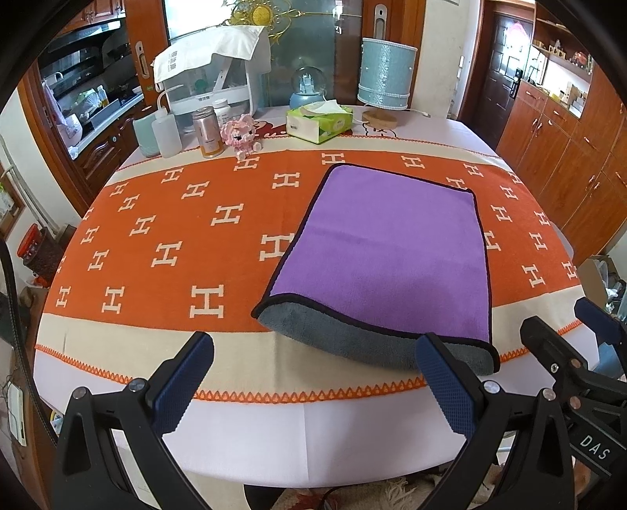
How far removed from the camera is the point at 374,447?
184mm

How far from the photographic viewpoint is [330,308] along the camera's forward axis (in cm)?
25.1

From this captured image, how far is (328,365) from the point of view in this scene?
0.234 metres

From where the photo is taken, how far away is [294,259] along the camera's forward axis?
0.302 meters

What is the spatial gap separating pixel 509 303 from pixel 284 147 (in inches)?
20.05

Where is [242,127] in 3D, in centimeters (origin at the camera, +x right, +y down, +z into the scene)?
(-13.6, -27.1, 40.4)

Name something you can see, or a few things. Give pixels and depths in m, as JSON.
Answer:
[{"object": "green tissue box", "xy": [319, 124], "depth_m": 0.431}, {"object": "white appliance", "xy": [214, 75], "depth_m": 0.448}, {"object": "purple towel", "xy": [388, 247], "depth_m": 0.313}, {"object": "blue lamp", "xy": [386, 79], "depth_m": 0.417}, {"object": "orange patterned table runner", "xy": [176, 243], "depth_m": 0.326}, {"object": "pink toy", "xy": [241, 135], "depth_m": 0.415}]

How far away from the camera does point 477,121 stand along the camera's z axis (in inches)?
84.56

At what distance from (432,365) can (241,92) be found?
667 millimetres

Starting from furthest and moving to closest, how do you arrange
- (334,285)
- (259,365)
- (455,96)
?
(455,96) → (334,285) → (259,365)

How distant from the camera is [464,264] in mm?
298

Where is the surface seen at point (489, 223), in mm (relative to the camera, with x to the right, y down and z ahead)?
(328, -79, 352)

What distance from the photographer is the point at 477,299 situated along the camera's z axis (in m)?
0.266

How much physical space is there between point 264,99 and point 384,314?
2.500ft

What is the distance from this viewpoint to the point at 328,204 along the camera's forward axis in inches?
14.04

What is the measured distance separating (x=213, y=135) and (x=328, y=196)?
0.953 ft

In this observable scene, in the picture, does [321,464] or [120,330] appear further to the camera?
[120,330]

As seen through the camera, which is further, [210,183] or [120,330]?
[210,183]
